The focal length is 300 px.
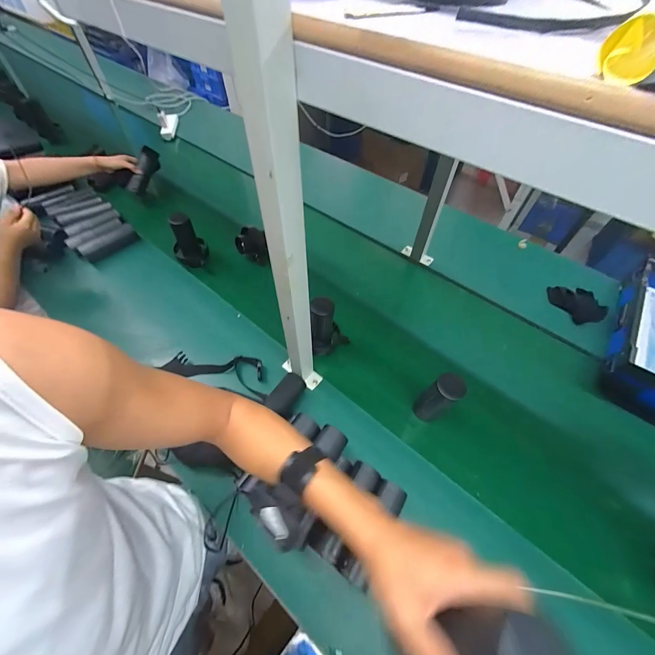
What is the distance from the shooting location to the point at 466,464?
0.67 metres

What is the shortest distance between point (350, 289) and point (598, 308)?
27.49 inches

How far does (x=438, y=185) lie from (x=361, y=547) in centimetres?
79.5

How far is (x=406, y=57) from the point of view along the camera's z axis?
19.7cm

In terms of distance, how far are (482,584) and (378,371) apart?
1.786 ft

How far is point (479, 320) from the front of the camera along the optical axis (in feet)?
3.02

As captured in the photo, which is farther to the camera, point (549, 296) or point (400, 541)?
point (549, 296)

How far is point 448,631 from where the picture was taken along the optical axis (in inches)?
8.91

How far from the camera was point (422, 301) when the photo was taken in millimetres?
971

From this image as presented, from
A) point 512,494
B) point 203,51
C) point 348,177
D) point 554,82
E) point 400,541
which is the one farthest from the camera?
point 348,177

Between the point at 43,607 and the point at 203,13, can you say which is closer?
the point at 43,607

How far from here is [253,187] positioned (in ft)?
4.36

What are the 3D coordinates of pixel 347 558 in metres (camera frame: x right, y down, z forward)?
(0.032, 0.375, 0.485)

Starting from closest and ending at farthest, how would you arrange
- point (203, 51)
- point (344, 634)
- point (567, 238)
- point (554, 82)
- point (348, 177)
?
point (554, 82), point (203, 51), point (344, 634), point (348, 177), point (567, 238)

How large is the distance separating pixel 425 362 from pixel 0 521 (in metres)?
0.73

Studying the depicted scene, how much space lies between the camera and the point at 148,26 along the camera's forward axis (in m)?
0.35

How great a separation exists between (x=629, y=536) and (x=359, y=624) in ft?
1.91

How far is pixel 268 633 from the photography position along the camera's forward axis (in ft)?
3.09

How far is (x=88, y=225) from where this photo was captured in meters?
0.96

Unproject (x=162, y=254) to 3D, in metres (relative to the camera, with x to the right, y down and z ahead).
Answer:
(-0.524, -0.233, 0.950)

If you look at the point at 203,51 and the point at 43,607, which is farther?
the point at 203,51

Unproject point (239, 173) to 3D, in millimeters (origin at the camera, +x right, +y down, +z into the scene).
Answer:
(-381, -669, 1301)

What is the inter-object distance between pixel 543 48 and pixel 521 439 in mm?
716
